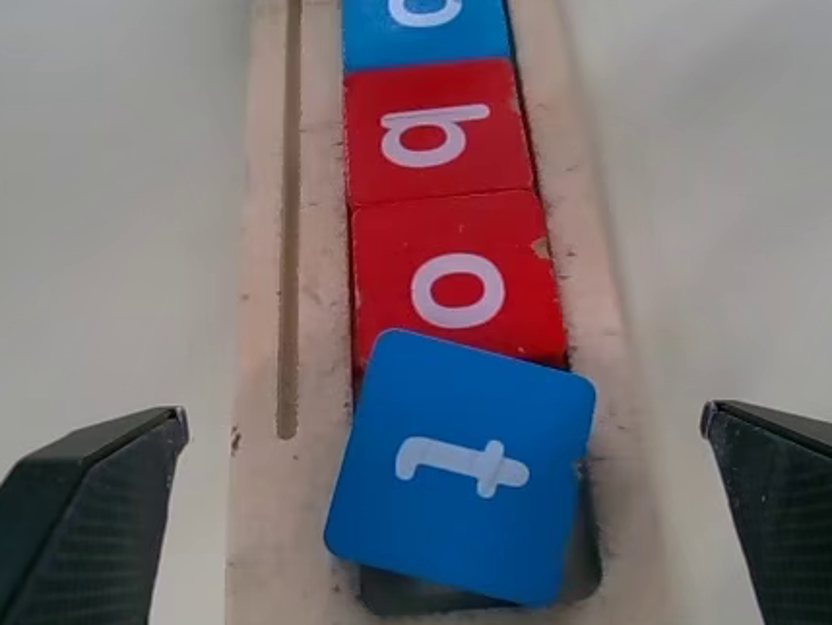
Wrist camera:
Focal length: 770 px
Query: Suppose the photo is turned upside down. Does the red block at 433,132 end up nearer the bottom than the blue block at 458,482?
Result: yes
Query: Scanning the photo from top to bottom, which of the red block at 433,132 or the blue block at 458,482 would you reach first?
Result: the red block
